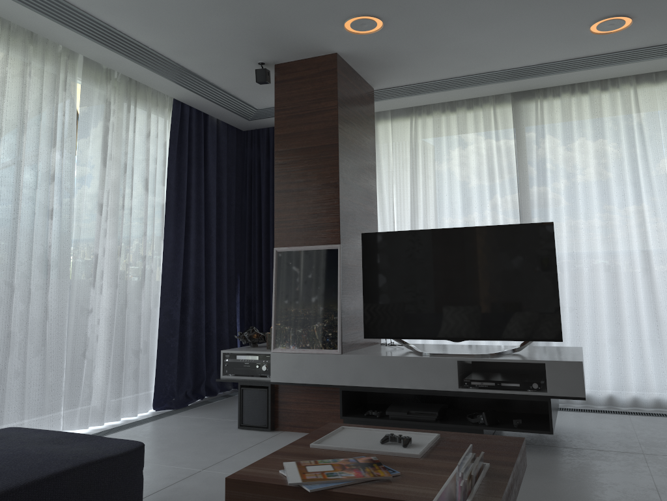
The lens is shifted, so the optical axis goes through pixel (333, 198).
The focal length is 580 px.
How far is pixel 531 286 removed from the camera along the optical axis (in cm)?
346

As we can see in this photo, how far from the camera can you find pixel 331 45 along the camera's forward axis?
393 cm

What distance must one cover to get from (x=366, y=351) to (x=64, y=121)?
253 centimetres

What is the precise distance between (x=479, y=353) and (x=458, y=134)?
229 centimetres

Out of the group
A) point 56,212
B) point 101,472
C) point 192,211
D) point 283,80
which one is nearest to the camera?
point 101,472

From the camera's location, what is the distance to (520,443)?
2.07m

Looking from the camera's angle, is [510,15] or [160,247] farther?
[160,247]

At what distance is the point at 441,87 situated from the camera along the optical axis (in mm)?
4748

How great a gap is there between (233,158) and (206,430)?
107 inches

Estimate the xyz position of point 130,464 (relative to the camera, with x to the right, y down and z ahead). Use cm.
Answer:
(-80, 104, 227)

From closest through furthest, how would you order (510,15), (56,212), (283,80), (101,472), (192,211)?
(101,472)
(510,15)
(56,212)
(283,80)
(192,211)

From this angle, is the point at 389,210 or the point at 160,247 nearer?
the point at 160,247

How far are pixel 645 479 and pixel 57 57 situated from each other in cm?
417

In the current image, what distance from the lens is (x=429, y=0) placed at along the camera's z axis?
11.0 ft

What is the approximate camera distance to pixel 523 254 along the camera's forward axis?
11.5 ft

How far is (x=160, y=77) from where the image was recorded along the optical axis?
4.45m

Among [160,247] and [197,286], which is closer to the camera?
[160,247]

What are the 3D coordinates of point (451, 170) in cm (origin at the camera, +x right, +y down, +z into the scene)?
(105, -25, 512)

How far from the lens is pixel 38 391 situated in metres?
3.54

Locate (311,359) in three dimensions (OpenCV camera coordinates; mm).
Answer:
(-145, 1038, 3722)

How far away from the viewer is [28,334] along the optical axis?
11.5 ft

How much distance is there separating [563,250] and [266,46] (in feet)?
9.36

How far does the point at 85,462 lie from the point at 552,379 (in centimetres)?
235
